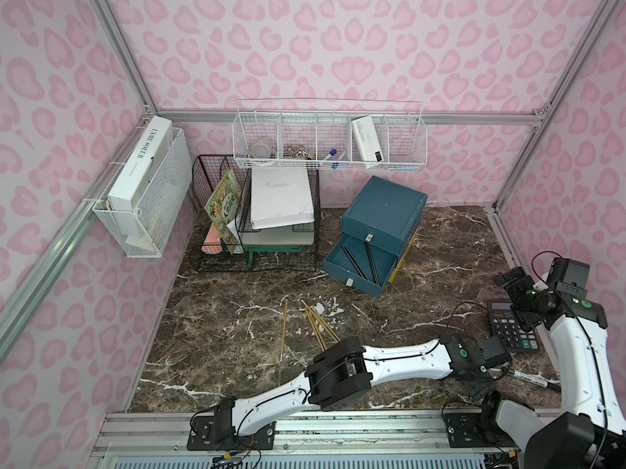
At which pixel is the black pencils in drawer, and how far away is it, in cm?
(358, 268), 95.1 cm
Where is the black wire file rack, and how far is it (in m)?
(245, 218), 0.949 m
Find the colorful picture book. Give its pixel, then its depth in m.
(222, 207), 1.000 m
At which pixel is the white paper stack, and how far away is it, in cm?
(281, 199), 90.7 cm
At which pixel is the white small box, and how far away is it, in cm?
(364, 127), 92.6 cm
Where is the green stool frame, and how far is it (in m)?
(250, 249), 0.977 m
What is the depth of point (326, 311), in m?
0.952
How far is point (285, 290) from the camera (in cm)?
100.6
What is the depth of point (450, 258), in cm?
107.5
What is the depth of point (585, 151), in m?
0.859
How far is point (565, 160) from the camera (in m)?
0.935
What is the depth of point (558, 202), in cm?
96.2
